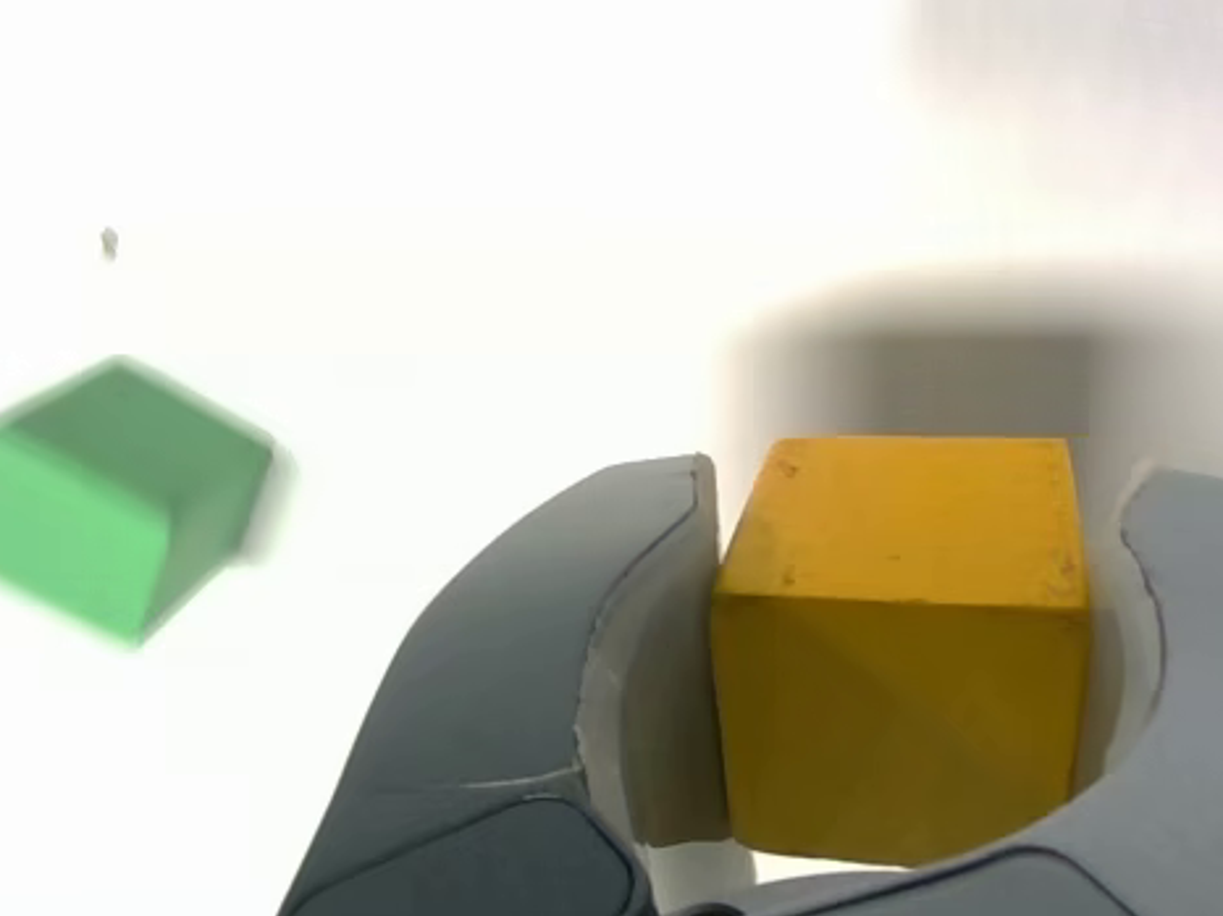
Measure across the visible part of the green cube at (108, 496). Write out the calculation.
Physical size: about 5.4 cm
Edge pixels: (54, 605), (165, 382)
Apparent size = sqrt((165 - 54)^2 + (605 - 382)^2) = 249 px
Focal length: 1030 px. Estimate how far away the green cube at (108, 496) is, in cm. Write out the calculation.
Depth = focal length * physical size / apparent size = 1030 * 5.4 / 249 = 22.3 cm
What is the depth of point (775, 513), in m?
0.12
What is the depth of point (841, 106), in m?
0.18
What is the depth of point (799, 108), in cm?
18.6
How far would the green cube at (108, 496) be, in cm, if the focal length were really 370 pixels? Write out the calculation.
Depth = focal length * physical size / apparent size = 370 * 5.4 / 249 = 8.0 cm
